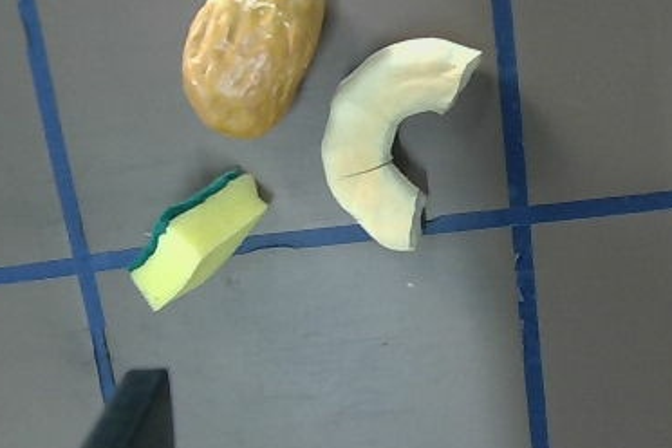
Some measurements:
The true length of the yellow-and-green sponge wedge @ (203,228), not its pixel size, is 3 in.
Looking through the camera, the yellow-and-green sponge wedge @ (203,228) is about 16 in away.
